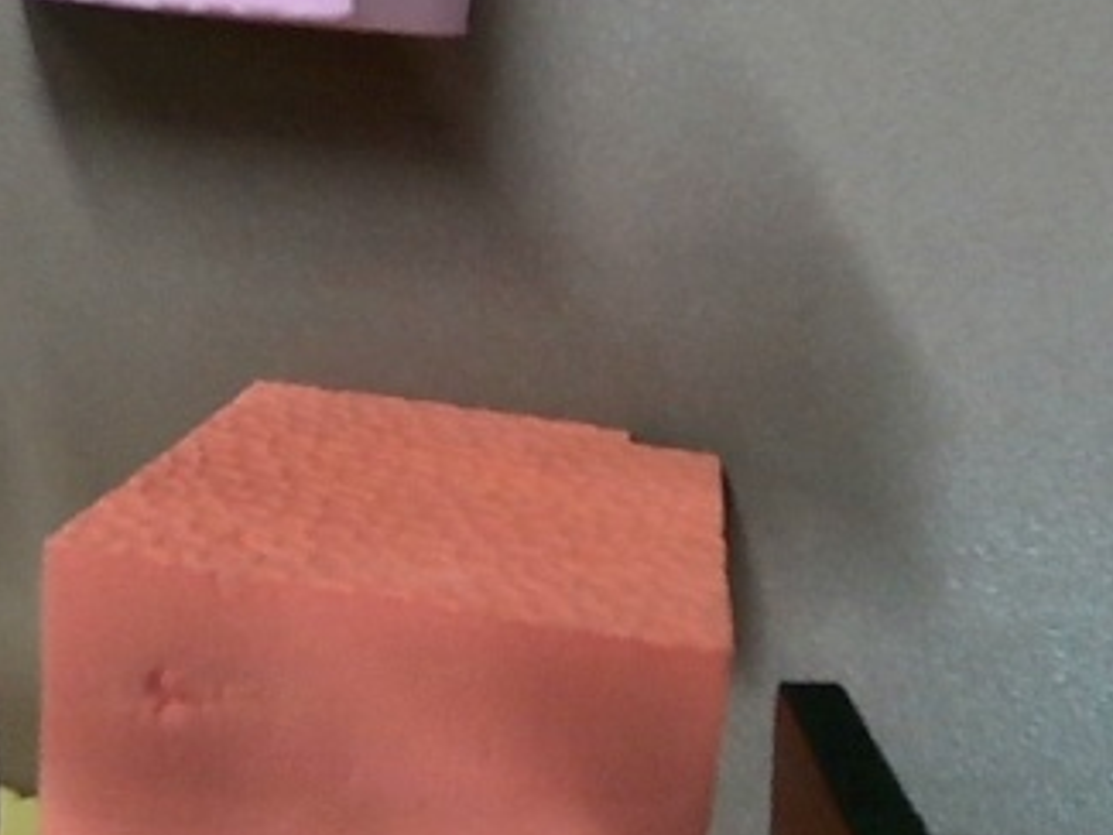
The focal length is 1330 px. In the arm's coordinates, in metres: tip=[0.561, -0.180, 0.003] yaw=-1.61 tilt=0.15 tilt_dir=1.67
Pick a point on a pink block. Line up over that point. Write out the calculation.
Pink block: at (385, 662)
Going straight down, the gripper lands at: (386, 748)
Error right in the image ≈ 0.012 m
Error up in the image ≈ 0.033 m
Image right, in the arm's axes = (cos(yaw), sin(yaw)) = (cos(-1.61), sin(-1.61)) = (-0.039, -0.999)
Image up, in the arm's axes = (-sin(yaw), cos(yaw)) = (0.999, -0.039)
Move = error right × image right + error up × image up = 0.012 × (-0.039, -0.999) + 0.033 × (0.999, -0.039) = (0.032, -0.013) m
Target = tip + move = (0.561, -0.180) + (0.032, -0.013) = (0.593, -0.193) m
Distance to move = √(0.032² + (-0.013)²) = 0.035 m
Lined up before moving (within 0.02 m)? 0.035 ≥ 0.02, so no
